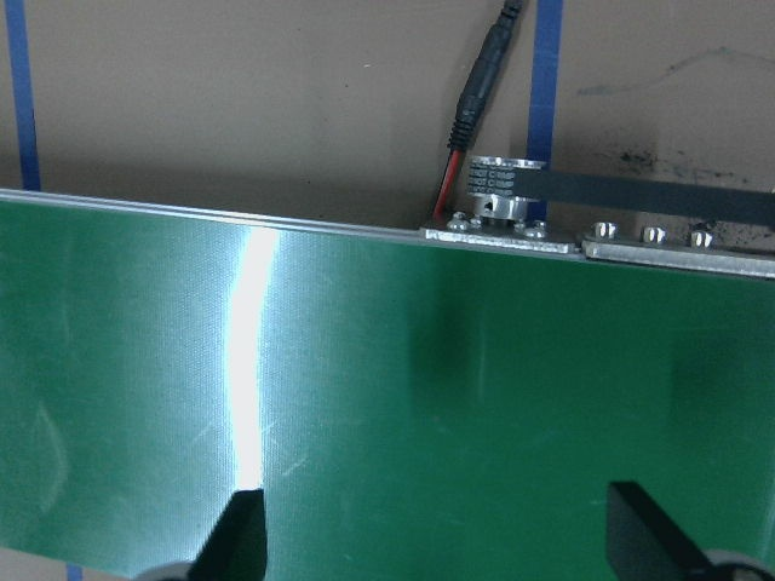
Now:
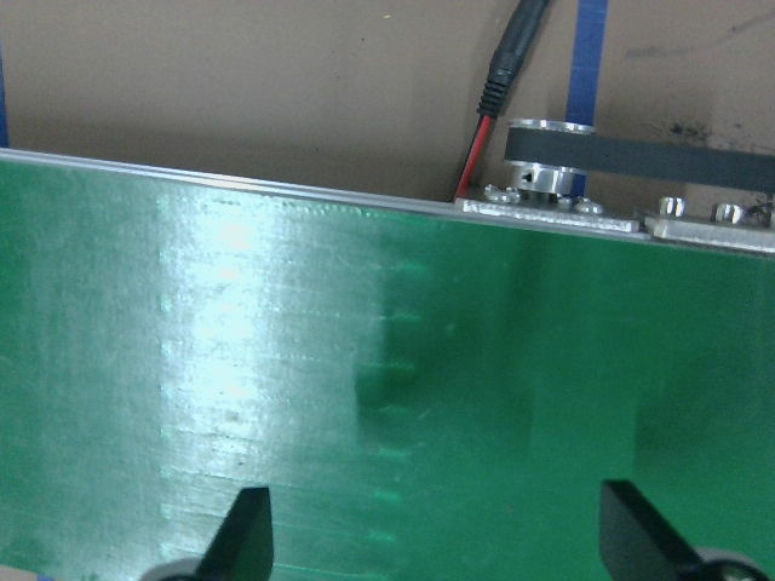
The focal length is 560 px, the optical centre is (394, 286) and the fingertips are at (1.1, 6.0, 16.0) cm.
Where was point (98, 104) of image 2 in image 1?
[117, 147]
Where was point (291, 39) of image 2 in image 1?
[283, 87]
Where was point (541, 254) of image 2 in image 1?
[493, 273]
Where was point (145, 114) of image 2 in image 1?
[159, 155]
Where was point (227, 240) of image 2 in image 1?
[229, 266]
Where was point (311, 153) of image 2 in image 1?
[304, 185]
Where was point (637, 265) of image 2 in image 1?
[573, 280]
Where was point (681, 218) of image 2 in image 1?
[611, 240]
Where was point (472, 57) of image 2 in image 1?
[442, 99]
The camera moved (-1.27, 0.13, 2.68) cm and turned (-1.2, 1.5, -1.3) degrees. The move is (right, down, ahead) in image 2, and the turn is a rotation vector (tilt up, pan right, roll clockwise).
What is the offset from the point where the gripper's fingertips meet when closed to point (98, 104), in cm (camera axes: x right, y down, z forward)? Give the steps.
Same point in image 1: (117, 147)
Lens distortion: small
Without the rotation = (117, 147) rotated by (1.2, -1.5, 1.3) degrees = (100, 126)
Disparity in y = 126 - 104 = 22 px
Pixels from centre = 126 - 286 = -160 px
Depth = (focal length * move down - pixels from centre * move ahead) / disparity = (560 * 0.13 - (-160) * 2.68) / 22 = (72.8 - (-428.8)) / 22 = 501.6 / 22 = 22.8 cm
Right of the camera = (x - centre x) * depth / focal length = (98 - 394) * 22.8 / 560 = -12.1 cm
Down from the camera = (y - centre y) * depth / focal length = (104 - 286) * 22.8 / 560 = -7.4 cm
From the fingertips = (right, down, depth) - fingertips = (-12.1, -7.4, 22.8) - (1.1, 6.0, 16.0) = (-13.2, -13.4, 6.8) cm
Between the fingers? no
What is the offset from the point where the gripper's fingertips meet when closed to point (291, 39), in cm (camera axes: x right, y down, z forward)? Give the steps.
Same point in image 1: (283, 87)
Lens distortion: small
Without the rotation = (283, 87) rotated by (1.2, -1.5, 1.3) degrees = (272, 70)
Disparity in y = 70 - 39 = 31 px
Pixels from centre = 70 - 286 = -216 px
Depth = (focal length * move down - pixels from centre * move ahead) / disparity = (560 * 0.13 - (-216) * 2.68) / 31 = (72.8 - (-578.88)) / 31 = 651.68 / 31 = 21.0 cm
Right of the camera = (x - centre x) * depth / focal length = (291 - 394) * 21.0 / 560 = -3.9 cm
Down from the camera = (y - centre y) * depth / focal length = (39 - 286) * 21.0 / 560 = -9.3 cm
From the fingertips = (right, down, depth) - fingertips = (-3.9, -9.3, 21.0) - (1.1, 6.0, 16.0) = (-5.0, -15.3, 5.0) cm
Between the fingers? no
